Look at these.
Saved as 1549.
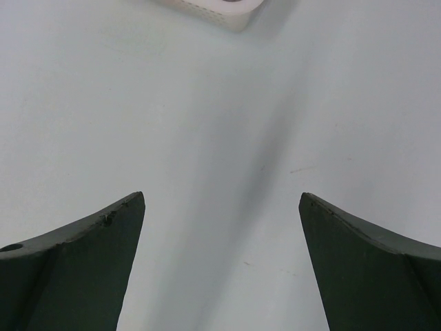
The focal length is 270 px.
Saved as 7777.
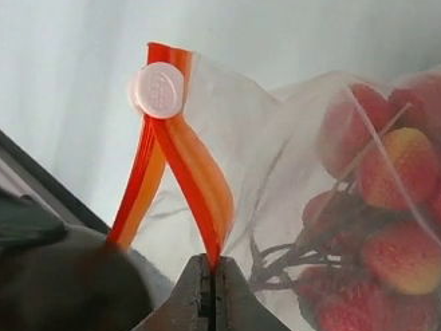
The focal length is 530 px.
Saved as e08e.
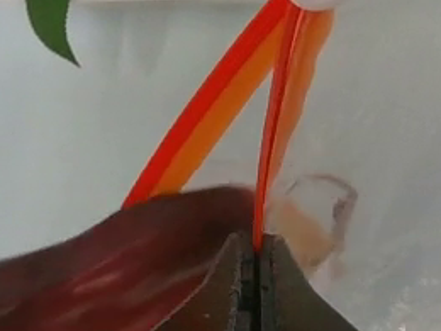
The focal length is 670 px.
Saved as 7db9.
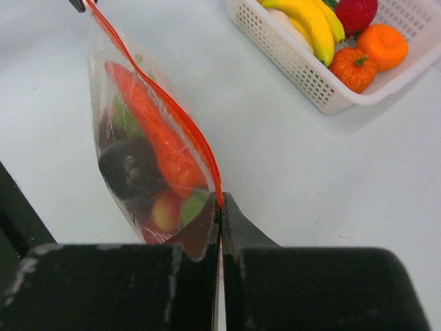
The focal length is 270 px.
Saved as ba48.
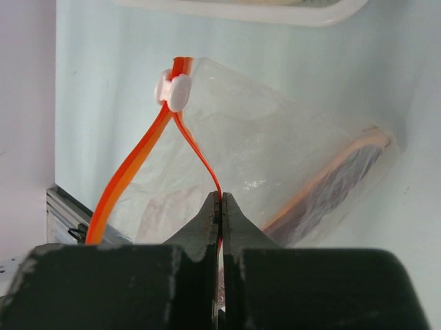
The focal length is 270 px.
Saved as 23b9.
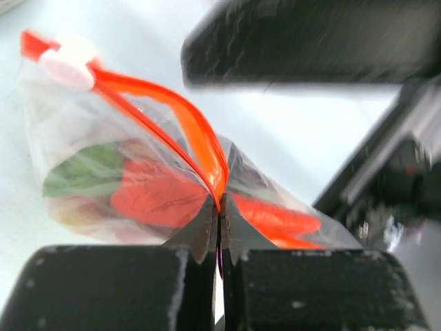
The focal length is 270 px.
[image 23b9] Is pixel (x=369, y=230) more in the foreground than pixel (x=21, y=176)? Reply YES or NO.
NO

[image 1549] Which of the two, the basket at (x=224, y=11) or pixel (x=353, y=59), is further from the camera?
Pixel (x=353, y=59)

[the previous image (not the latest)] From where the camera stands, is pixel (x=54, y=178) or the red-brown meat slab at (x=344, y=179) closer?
The red-brown meat slab at (x=344, y=179)

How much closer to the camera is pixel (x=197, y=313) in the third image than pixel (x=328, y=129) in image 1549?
264 millimetres

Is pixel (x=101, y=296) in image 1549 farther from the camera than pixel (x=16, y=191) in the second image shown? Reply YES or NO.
NO

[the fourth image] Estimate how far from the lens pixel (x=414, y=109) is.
483 millimetres

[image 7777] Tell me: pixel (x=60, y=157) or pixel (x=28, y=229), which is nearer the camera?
Pixel (x=28, y=229)

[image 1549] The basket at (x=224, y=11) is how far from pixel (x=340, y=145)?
221 millimetres

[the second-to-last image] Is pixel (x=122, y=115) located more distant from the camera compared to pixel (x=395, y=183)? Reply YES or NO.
YES

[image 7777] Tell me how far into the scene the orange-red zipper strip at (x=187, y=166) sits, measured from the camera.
145 millimetres

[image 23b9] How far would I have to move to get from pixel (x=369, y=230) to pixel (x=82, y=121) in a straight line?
447 millimetres

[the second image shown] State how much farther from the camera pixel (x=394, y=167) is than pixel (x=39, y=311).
133 millimetres

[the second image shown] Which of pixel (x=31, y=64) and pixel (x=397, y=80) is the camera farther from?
Pixel (x=31, y=64)

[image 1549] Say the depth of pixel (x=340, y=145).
359 millimetres

